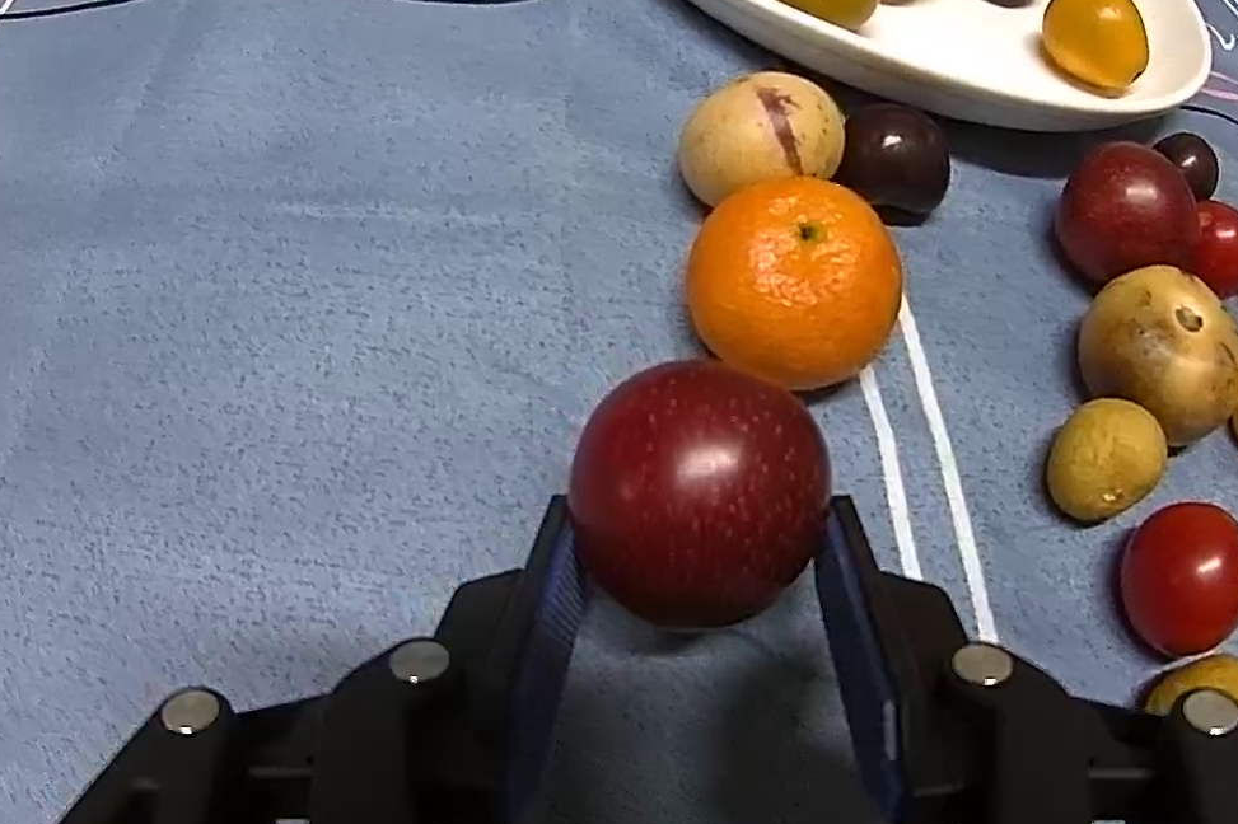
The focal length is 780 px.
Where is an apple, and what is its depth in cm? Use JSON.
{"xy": [700, 471], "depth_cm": 9.9}
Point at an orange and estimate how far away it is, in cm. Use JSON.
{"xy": [793, 281], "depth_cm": 14.7}
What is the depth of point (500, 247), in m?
0.17
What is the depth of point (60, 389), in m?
0.13
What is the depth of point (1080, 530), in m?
0.15
